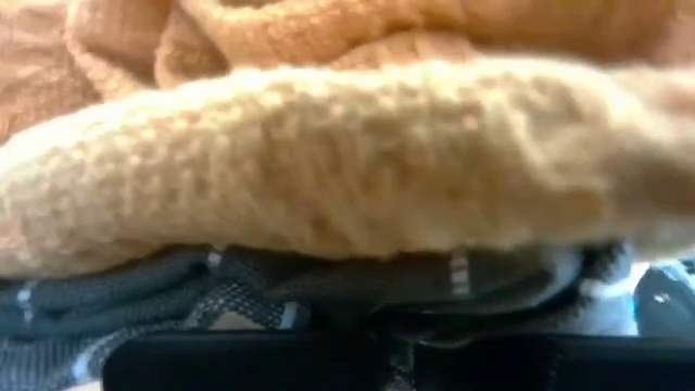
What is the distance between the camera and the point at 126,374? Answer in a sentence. It's 3.7 cm away.
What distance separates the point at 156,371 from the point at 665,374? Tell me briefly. Best guess: 5.1 cm.
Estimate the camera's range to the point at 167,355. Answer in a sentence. Its depth is about 3.6 cm.
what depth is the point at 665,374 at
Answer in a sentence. It's 3.4 cm away.
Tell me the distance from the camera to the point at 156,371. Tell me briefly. Around 3.6 cm.
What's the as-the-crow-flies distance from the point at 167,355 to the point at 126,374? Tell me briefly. roughly 0.6 cm
